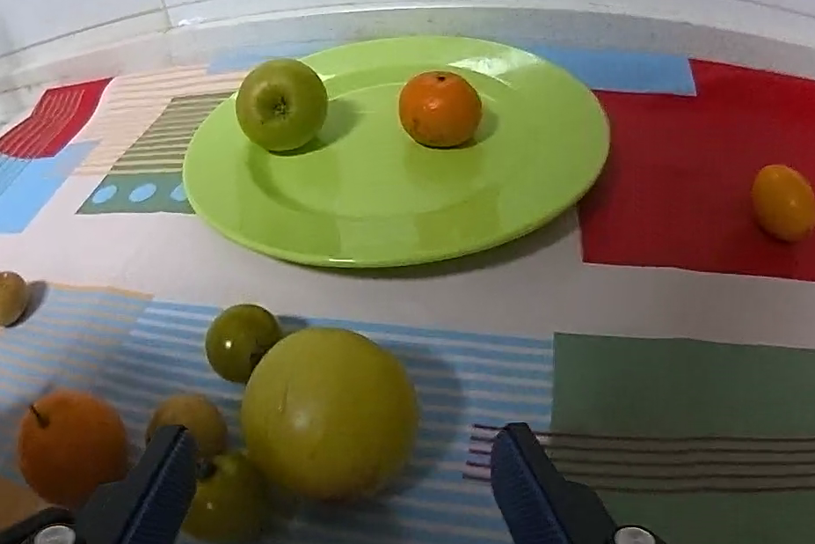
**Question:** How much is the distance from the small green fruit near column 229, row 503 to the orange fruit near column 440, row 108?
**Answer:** around 7.8 inches

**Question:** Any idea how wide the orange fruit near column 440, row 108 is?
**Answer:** around 1.6 inches

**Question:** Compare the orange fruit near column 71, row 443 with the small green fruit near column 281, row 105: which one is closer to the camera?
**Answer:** the orange fruit

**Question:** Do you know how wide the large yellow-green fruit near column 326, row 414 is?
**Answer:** around 1.9 inches

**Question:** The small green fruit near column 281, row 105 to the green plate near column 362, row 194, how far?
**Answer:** around 2.5 inches

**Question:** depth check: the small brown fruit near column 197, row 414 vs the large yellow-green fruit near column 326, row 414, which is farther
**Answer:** the small brown fruit

